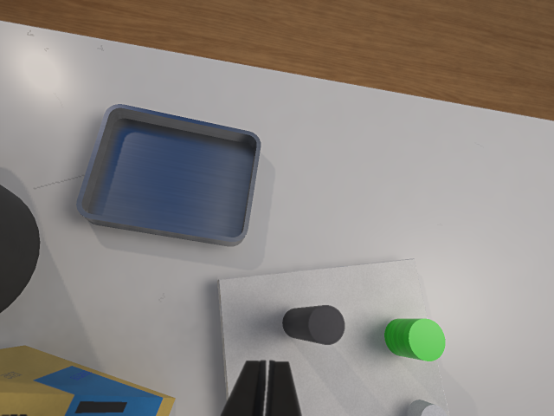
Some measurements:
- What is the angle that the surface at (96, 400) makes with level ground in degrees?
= 55
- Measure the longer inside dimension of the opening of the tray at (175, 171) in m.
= 0.08
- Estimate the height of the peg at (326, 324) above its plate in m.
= 0.05
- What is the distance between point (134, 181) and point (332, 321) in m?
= 0.12
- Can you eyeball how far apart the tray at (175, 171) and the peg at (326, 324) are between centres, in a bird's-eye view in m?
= 0.10
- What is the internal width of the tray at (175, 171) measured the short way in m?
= 0.06
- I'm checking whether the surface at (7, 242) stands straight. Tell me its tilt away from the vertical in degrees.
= 0
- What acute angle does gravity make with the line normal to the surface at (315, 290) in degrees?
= 0
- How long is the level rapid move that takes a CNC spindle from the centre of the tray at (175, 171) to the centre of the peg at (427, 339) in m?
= 0.14
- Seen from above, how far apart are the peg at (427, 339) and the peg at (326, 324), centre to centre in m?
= 0.06
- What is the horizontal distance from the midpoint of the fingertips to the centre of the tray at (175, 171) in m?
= 0.09
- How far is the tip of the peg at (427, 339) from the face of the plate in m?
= 0.02
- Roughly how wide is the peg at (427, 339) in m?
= 0.02
